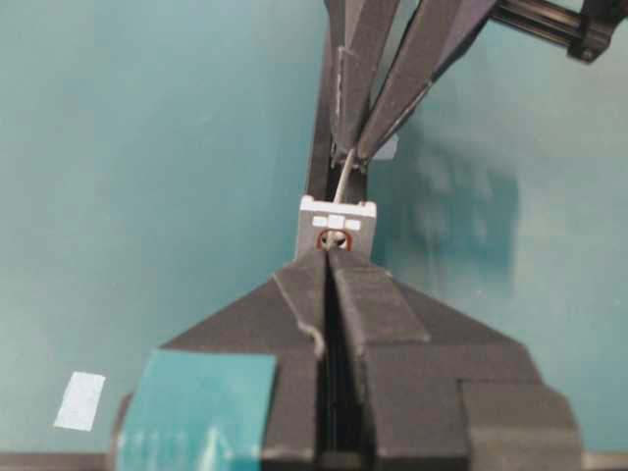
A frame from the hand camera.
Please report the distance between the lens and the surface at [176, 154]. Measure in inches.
9.8 in
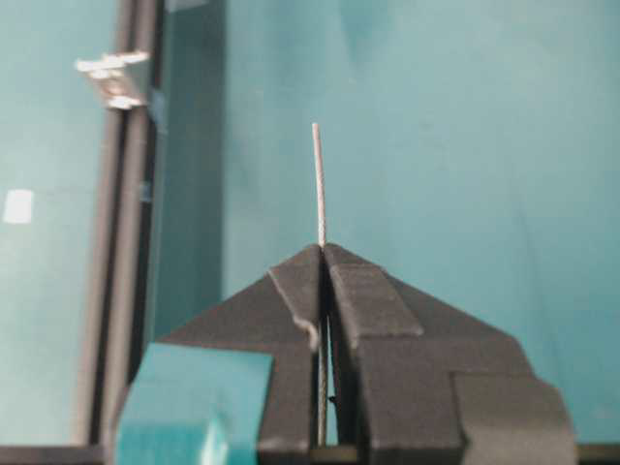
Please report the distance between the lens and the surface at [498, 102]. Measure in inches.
12.2 in
